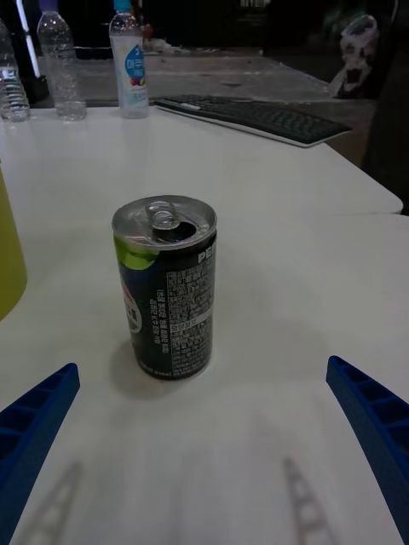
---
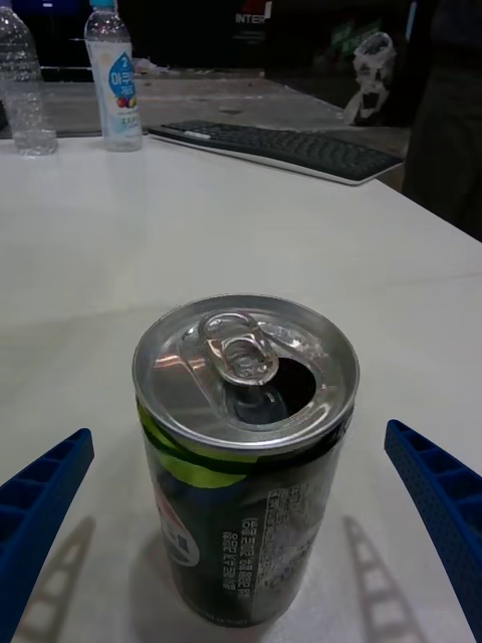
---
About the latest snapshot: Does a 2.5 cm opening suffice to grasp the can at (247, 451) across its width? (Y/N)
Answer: N
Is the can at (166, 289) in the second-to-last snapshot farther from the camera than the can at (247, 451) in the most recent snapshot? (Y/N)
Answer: Y
